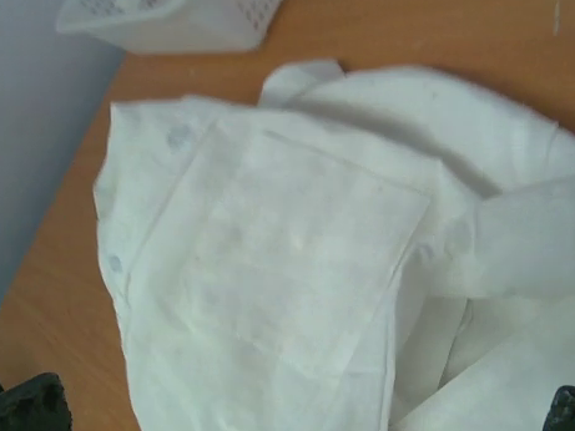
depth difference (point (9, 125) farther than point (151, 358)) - 43.4 cm
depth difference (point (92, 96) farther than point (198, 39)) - 30.3 cm
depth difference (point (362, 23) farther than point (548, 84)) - 13.2 cm
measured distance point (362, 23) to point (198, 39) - 17.3 cm
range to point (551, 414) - 9.0 cm
